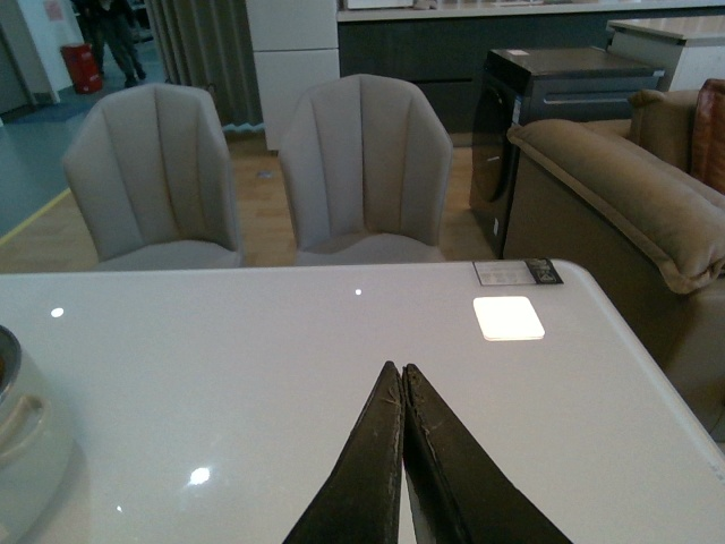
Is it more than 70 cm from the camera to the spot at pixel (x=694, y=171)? yes
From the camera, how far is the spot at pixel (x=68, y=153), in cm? around 113 cm
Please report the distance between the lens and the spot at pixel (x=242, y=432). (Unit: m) around 0.51 m
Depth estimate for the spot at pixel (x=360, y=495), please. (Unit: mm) around 64 mm
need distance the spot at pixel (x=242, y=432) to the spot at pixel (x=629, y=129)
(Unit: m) around 1.71 m
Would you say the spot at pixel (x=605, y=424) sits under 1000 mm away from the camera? yes
